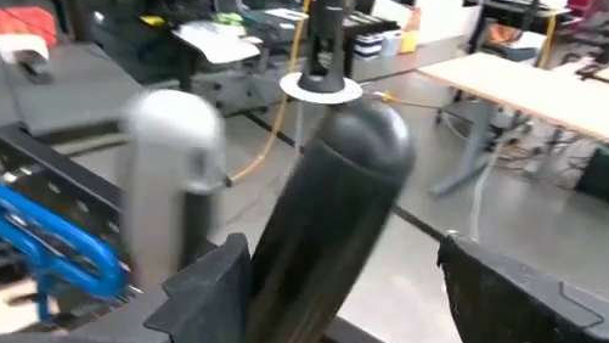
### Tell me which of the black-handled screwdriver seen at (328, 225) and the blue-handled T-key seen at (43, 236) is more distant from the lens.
The blue-handled T-key

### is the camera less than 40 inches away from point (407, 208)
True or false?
False

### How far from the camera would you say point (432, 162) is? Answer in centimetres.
266.8 centimetres

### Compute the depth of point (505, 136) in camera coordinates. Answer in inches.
107.1 inches

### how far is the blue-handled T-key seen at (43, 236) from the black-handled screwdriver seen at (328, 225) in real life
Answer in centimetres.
16.3 centimetres

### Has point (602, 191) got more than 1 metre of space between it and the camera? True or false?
True

